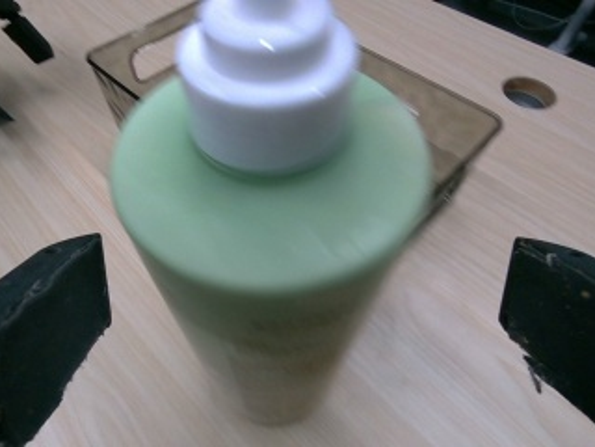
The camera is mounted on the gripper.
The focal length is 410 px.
The range from the camera to the basket at pixel (x=450, y=112) is 28.8 centimetres.
Between the spot at (x=571, y=386) and the spot at (x=144, y=34), the greater distance from the camera belongs to the spot at (x=144, y=34).
From the viewpoint of this photo, the bottle at pixel (x=274, y=252) is 8.2 centimetres away.
Between the spot at (x=447, y=379) and the spot at (x=220, y=28), the more distant from the lens is the spot at (x=447, y=379).
